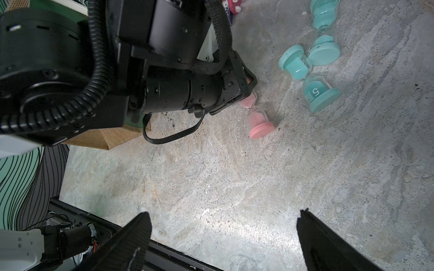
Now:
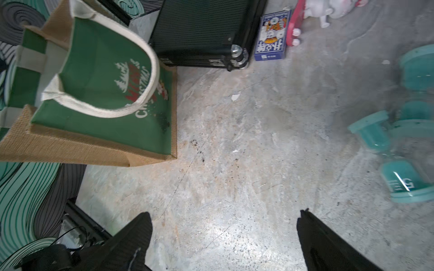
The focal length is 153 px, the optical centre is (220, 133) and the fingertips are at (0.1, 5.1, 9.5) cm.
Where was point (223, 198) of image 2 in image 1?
[193, 152]
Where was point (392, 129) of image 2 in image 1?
[306, 59]
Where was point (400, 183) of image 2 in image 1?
[312, 93]
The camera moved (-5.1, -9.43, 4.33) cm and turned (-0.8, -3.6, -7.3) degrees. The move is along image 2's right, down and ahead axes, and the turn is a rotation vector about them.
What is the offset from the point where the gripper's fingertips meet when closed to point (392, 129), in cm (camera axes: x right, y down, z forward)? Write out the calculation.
In image 1: (306, 59)
Lens distortion: small, but non-square pixels can throw off triangulation
Depth by eye ≈ 20.2 cm
Right of the camera = (x − centre x) × depth ÷ focal length = (392 − 220) × 20.2 ÷ 153 = 22.7 cm
Down from the camera = (y − centre y) × depth ÷ focal length = (129 − 133) × 20.2 ÷ 153 = -0.5 cm
Offset = (right, down, depth) − fingertips = (22.7, -0.5, 20.2) − (0.1, 5.1, 9.5) = (22.6, -5.6, 10.7) cm
Would the fingertips close on that exact spot? no
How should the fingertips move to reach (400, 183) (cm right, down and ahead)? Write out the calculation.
In image 1: (312, 93)
Lens distortion: small, but non-square pixels can throw off triangulation
Depth by eye ≈ 18.0 cm
Right of the camera ≈ 21.4 cm
Down from the camera ≈ 5.5 cm
Offset = (right, down, depth) − fingertips = (21.4, 5.5, 18.0) − (0.1, 5.1, 9.5) = (21.3, 0.4, 8.5) cm
Would the fingertips close on that exact spot? no
